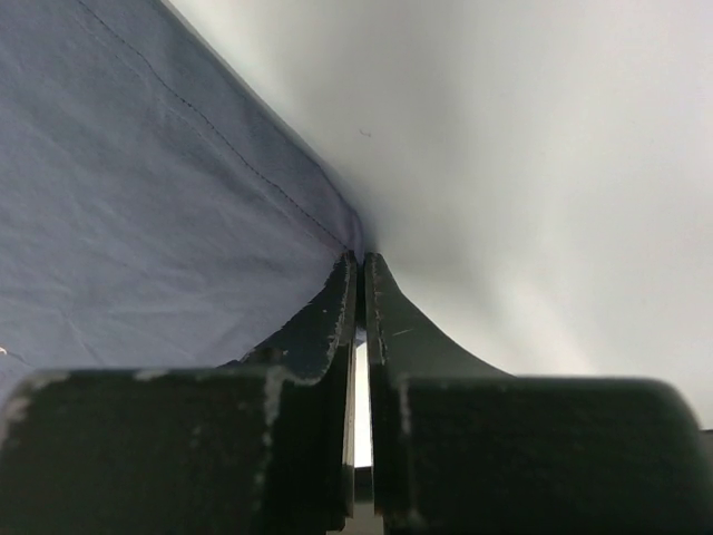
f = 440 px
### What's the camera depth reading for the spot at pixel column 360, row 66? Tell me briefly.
The depth is 0.138 metres.

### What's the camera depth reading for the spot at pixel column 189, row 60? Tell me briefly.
The depth is 0.139 metres.

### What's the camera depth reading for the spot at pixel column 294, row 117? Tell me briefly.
The depth is 0.147 metres.

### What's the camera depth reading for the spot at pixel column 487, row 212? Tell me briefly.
The depth is 0.154 metres.

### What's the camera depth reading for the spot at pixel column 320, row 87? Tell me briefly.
The depth is 0.141 metres.

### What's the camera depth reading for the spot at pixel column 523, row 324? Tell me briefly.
The depth is 0.171 metres.

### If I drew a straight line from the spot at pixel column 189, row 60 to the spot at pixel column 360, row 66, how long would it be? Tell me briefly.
They're about 0.055 metres apart.

